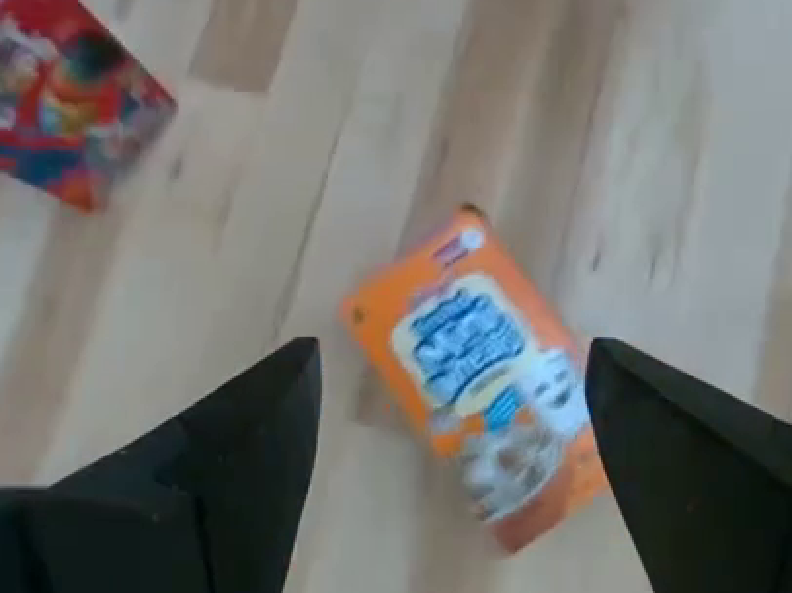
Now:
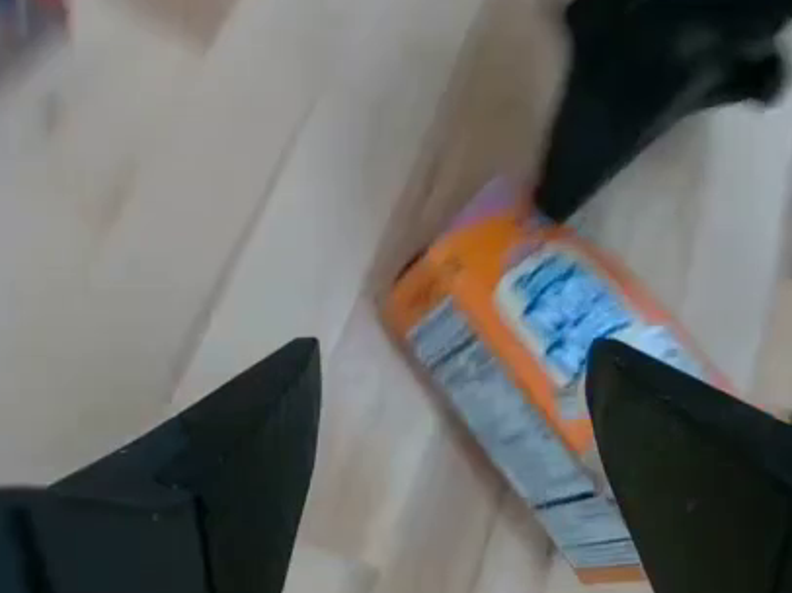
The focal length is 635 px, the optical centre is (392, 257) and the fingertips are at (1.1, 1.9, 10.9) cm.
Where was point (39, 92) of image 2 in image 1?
[169, 153]
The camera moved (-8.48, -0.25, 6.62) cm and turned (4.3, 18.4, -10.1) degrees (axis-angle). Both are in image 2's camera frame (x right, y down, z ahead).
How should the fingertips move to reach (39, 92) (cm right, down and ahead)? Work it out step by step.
In image 1: (169, 153)
Lens distortion: small
Corrected for the turn = (169, 153) rotated by (-4.3, -18.4, 10.1) degrees = (-70, 123)
Disparity in x = -70 - 39 = -109 px
Pixels from centre = -70 - 392 = -462 px
Depth = (focal length × move right - pixels from centre × move ahead) / disparity = (635 × (-8.48) - (-462) × 6.62) / (-109) = (-5384.8 - (-3058.44)) / (-109) = -2326.36 / (-109) = 21.3 cm
Right of the camera ≈ -12.0 cm
Down from the camera ≈ -5.6 cm
Offset = (right, down, depth) - fingertips = (-12.0, -5.6, 21.3) - (1.1, 1.9, 10.9) = (-13.1, -7.5, 10.4) cm
Between the fingers? no
